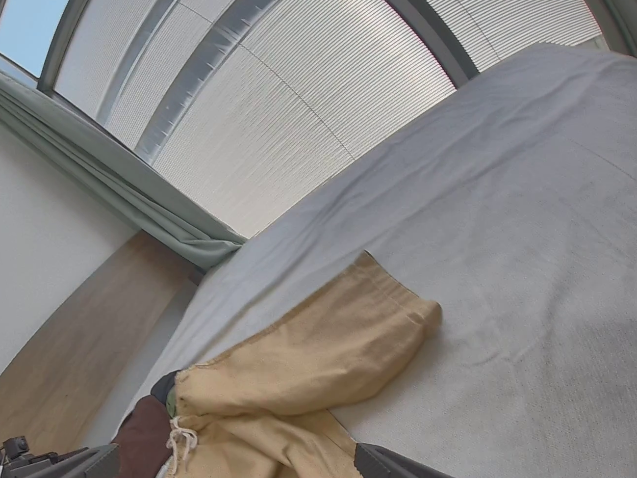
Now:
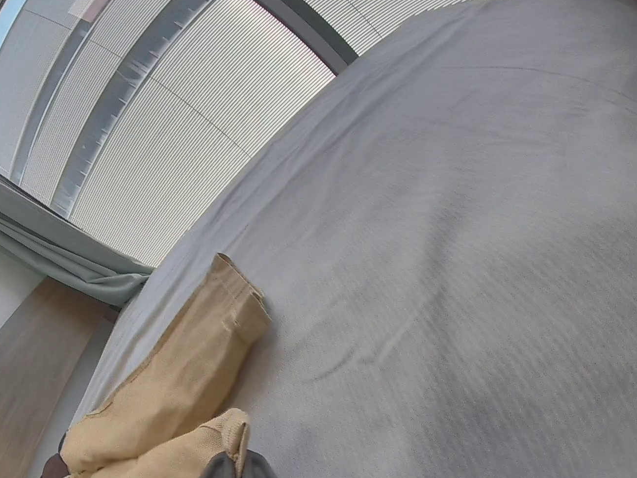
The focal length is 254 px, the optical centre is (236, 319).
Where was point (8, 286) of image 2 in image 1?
[102, 235]
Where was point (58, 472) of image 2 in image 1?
[153, 411]
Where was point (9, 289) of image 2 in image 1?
[103, 238]
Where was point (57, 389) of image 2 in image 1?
[139, 336]
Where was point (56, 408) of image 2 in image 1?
[136, 353]
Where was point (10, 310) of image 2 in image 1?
[103, 257]
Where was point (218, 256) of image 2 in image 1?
[365, 253]
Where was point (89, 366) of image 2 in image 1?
[170, 320]
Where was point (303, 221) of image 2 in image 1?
[452, 246]
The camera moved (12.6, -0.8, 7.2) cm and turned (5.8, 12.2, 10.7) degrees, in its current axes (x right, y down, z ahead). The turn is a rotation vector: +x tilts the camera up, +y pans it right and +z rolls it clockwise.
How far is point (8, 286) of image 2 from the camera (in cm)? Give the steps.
In image 1: (102, 235)
Lens distortion: too large to triangulate
Depth ≈ 102.6 cm
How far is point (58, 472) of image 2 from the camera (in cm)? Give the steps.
In image 1: (153, 411)
Lens distortion: too large to triangulate
Depth ≈ 42.5 cm
